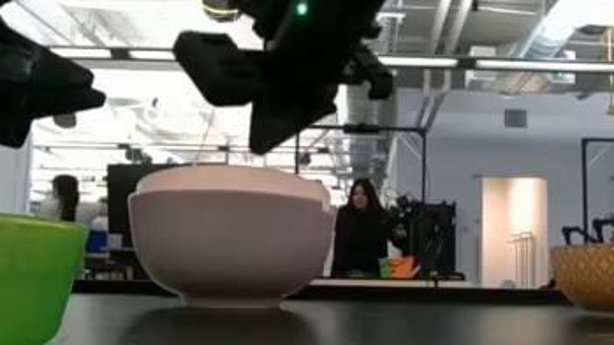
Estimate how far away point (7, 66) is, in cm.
37.5
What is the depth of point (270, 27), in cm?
40.5
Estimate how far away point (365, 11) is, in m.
0.378
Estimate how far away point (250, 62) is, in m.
0.365
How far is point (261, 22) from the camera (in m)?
0.407
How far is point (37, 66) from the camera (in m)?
0.383
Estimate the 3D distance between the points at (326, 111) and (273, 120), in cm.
4.2
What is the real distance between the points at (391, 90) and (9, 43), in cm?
27.4
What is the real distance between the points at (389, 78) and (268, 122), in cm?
10.7
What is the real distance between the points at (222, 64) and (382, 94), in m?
0.160
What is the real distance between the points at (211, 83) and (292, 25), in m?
0.075
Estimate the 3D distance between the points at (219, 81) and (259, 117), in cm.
10.0
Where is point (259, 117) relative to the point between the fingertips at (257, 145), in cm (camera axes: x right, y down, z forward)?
0.8, -1.8, -3.0
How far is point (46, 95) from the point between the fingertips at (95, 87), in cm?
4.0
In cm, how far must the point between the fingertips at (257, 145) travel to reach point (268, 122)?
4.3
